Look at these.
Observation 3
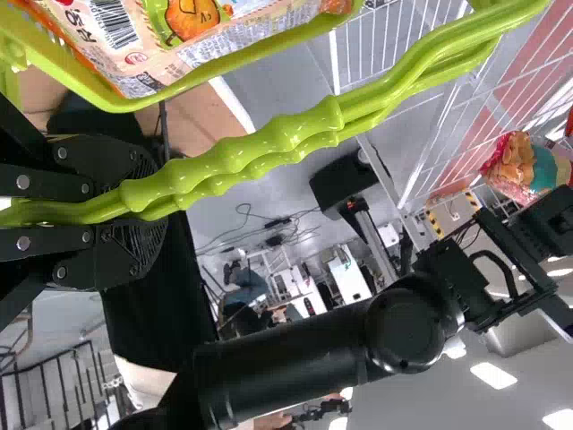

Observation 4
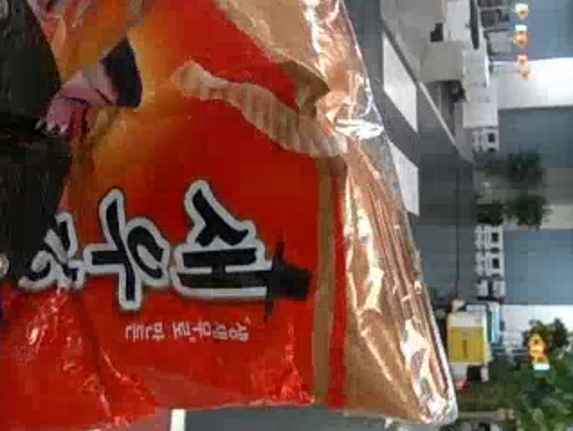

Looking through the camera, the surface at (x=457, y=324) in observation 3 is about 351 mm away.
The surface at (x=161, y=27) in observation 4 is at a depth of 165 mm.
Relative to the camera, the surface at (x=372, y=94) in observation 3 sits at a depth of 144 mm.
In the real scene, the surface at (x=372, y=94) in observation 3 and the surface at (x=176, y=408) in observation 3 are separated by 318 mm, point to point.
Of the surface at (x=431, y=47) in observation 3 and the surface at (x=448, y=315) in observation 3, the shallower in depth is the surface at (x=431, y=47) in observation 3.
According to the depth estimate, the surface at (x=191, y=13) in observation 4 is 163 mm from the camera.
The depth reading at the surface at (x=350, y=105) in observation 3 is 145 mm.
